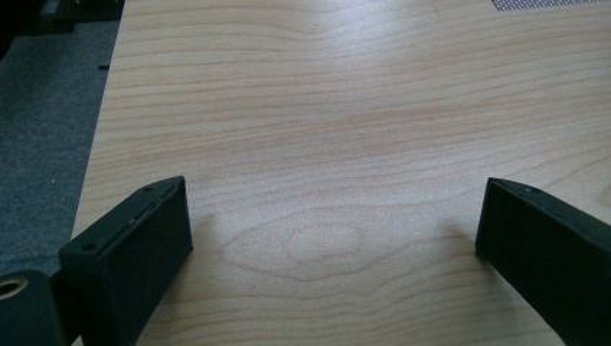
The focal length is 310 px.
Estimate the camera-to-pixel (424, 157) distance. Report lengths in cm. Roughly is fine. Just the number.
11

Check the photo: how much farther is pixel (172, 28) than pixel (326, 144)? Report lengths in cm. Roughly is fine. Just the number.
3

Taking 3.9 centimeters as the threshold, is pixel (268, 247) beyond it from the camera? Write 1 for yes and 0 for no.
1

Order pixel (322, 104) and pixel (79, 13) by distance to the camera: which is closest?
pixel (322, 104)

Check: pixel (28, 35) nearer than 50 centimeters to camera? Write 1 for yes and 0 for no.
0

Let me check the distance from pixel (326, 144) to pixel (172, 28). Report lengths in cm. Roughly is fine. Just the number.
9

